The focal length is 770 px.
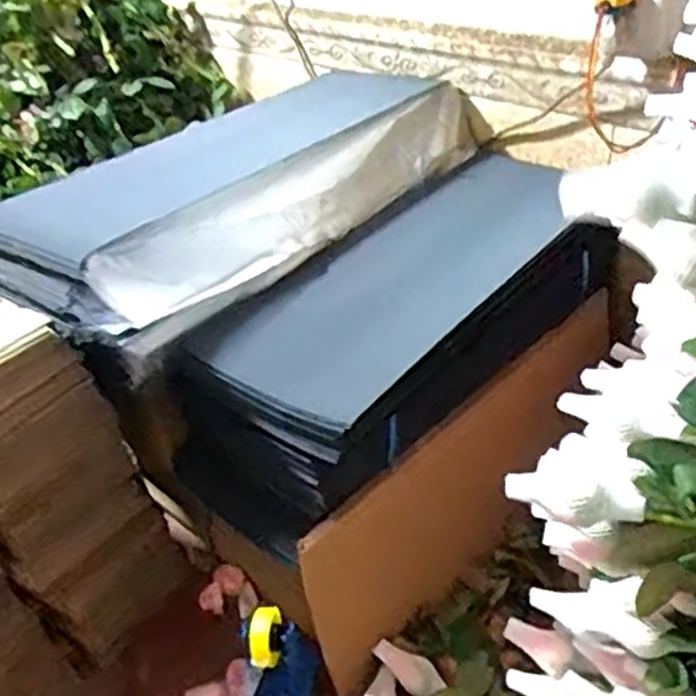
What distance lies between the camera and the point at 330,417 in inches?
24.91

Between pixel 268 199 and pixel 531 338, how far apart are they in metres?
0.350

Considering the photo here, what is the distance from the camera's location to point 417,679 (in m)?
0.805

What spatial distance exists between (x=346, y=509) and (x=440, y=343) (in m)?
0.180

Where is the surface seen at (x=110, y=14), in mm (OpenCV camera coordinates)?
(-393, -553, 1296)

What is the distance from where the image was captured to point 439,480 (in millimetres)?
769

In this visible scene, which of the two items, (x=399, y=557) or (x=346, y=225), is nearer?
(x=399, y=557)

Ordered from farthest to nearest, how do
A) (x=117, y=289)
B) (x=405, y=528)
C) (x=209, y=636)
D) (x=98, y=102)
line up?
(x=98, y=102) > (x=209, y=636) > (x=405, y=528) > (x=117, y=289)

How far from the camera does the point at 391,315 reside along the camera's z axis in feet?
2.345

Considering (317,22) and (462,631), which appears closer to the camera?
(462,631)

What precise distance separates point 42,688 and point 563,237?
0.720 meters

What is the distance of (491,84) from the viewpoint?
1032mm

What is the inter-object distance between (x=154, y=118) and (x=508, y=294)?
811 mm

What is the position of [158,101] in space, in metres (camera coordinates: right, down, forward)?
(-0.319, -0.415, 1.316)

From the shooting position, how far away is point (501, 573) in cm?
85.5

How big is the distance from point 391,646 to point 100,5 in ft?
3.503

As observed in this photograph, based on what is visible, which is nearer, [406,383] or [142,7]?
[406,383]

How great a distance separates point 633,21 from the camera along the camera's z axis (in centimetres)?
83.5

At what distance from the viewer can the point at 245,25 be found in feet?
4.276

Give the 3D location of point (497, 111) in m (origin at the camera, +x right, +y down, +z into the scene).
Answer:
(0.204, -0.323, 1.042)

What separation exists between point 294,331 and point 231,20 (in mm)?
826

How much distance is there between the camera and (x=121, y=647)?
872 millimetres

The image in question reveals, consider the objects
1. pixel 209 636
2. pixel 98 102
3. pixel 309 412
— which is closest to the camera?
pixel 309 412
